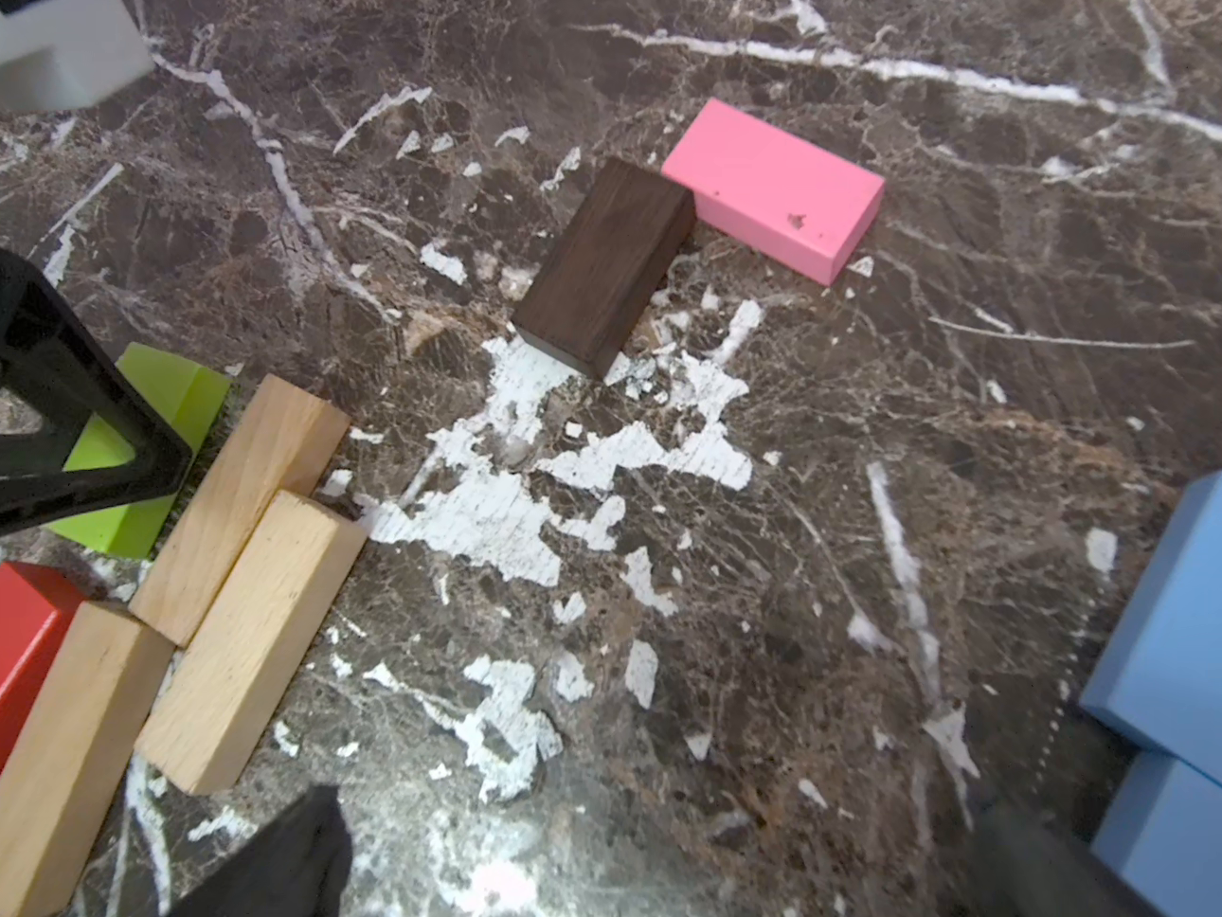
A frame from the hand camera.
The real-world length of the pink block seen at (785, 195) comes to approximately 2.4 in.
